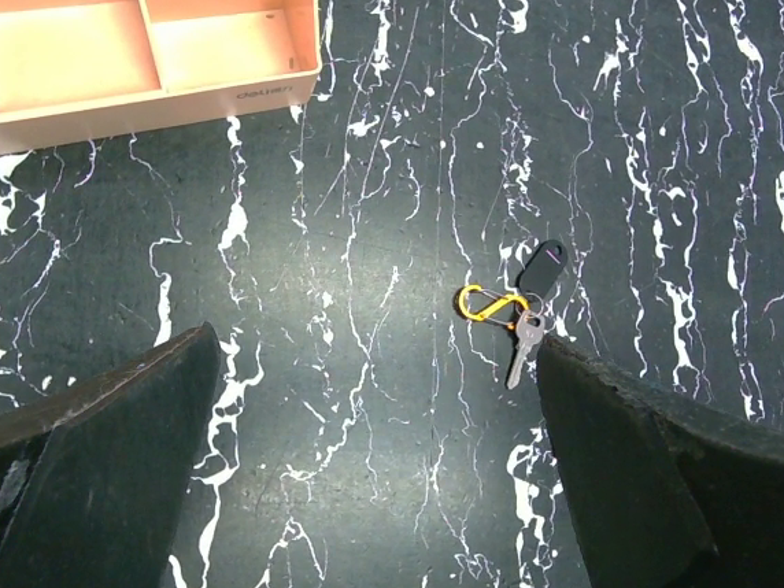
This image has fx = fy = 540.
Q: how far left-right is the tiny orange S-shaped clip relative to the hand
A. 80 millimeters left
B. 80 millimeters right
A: B. 80 millimeters right
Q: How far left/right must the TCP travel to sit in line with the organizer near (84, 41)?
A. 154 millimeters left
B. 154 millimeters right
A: A. 154 millimeters left
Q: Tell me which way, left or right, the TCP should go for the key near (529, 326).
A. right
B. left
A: A. right
